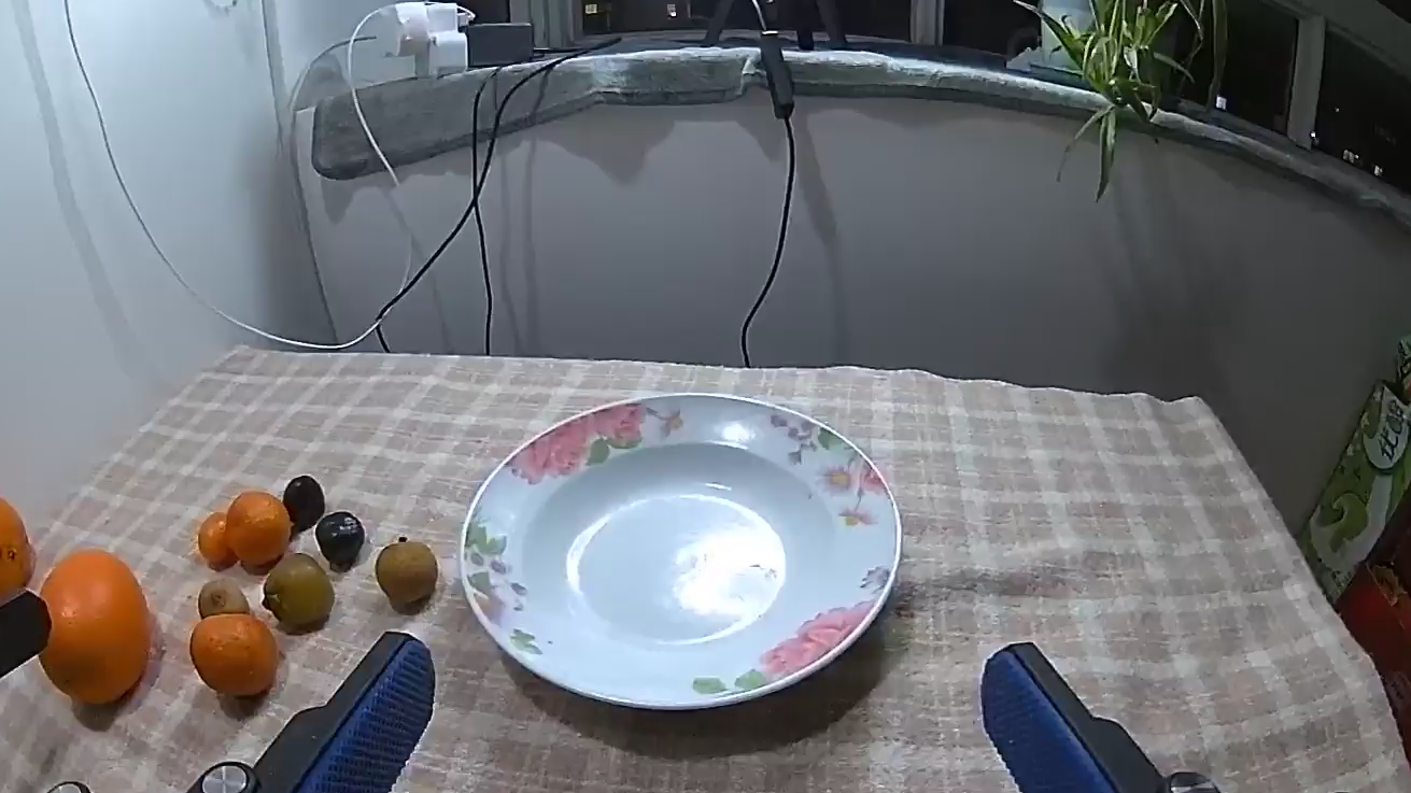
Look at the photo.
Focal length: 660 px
<question>Suppose the image is mirrored across its vertical midline. Is the potted plant then right or left of centre?</question>
<answer>Left</answer>
<question>Compared with panning right, does panning the camera left carry more or less chance of the potted plant blocking the middle of the view?</question>
<answer>Less</answer>
